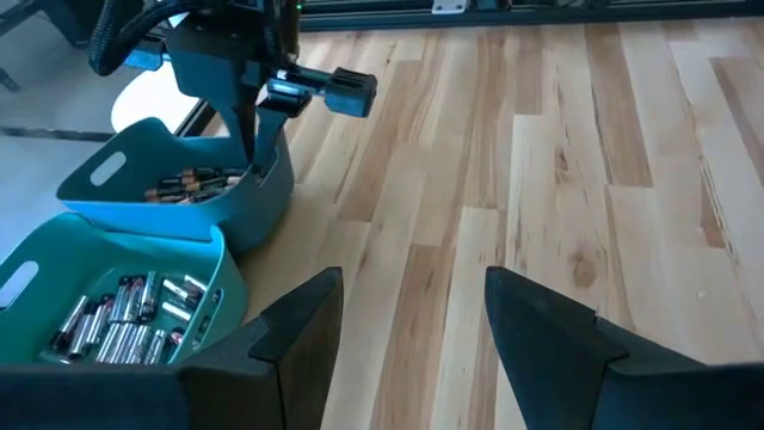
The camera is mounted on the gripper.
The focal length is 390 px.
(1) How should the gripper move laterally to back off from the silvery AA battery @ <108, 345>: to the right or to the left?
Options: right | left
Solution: right
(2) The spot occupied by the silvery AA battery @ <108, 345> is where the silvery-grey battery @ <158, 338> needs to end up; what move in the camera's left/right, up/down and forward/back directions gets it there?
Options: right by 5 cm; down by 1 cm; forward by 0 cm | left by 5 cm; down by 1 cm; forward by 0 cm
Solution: left by 5 cm; down by 1 cm; forward by 0 cm
